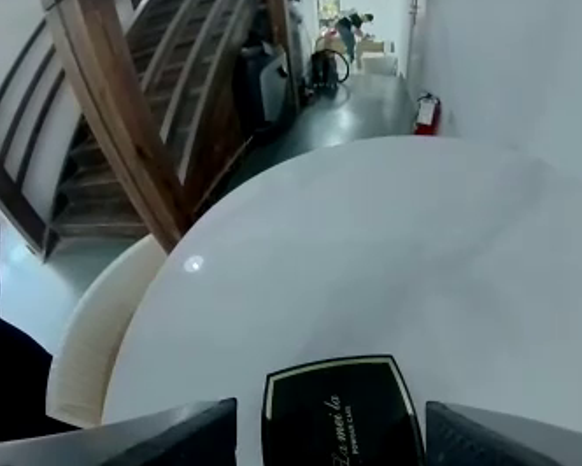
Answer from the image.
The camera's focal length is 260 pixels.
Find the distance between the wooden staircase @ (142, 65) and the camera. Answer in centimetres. The depth is 101.2 cm.
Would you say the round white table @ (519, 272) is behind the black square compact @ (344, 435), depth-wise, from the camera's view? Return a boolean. true
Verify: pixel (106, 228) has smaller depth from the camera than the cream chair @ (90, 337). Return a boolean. false
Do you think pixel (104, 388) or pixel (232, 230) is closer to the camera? Pixel (232, 230).
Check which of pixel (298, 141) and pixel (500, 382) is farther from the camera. Pixel (298, 141) is farther.
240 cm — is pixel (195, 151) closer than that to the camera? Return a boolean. true
